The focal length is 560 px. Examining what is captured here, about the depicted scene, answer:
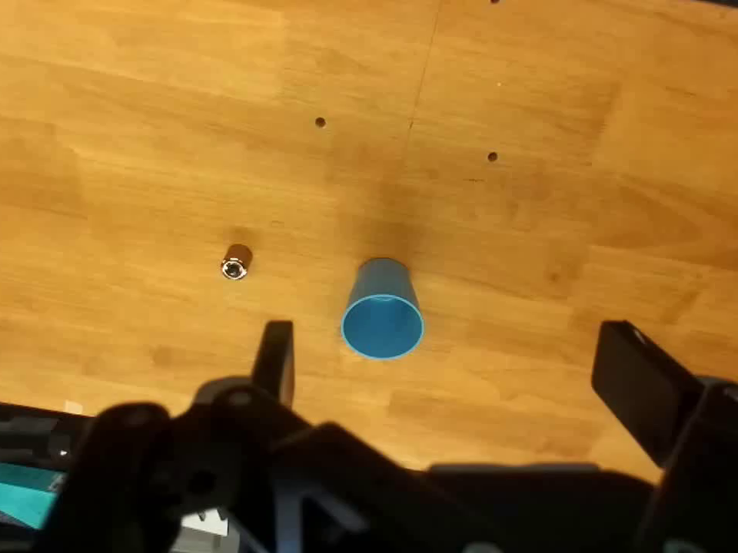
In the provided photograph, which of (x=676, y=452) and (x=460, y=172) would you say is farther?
(x=460, y=172)

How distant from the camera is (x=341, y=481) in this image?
84 millimetres

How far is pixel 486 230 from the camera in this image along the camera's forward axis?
0.560 metres

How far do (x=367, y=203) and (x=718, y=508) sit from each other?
0.486 m

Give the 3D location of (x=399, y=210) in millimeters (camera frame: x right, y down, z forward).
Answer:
(29, -64, 553)

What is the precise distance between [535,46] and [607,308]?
0.932ft

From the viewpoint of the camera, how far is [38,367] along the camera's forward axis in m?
0.699

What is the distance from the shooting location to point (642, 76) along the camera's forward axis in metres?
0.477

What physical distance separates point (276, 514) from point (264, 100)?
1.494 feet

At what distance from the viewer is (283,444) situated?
92 millimetres

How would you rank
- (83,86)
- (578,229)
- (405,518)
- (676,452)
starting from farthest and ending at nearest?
(578,229) > (83,86) > (676,452) > (405,518)

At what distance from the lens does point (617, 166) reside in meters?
0.519

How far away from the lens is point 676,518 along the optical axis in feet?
0.247

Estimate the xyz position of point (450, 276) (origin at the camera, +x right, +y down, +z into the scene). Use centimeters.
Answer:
(8.4, 0.0, 59.1)

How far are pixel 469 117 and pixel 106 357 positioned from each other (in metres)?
0.509

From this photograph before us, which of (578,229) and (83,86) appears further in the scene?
(578,229)

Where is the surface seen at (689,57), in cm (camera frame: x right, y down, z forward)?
(25.8, -17.7, 46.8)

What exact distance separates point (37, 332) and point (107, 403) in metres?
0.129

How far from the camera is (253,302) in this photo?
0.623 meters

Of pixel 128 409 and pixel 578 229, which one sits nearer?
pixel 128 409

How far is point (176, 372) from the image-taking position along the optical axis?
69.0 cm

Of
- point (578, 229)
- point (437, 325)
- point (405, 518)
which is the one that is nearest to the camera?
point (405, 518)

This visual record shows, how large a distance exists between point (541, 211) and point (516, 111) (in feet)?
0.335
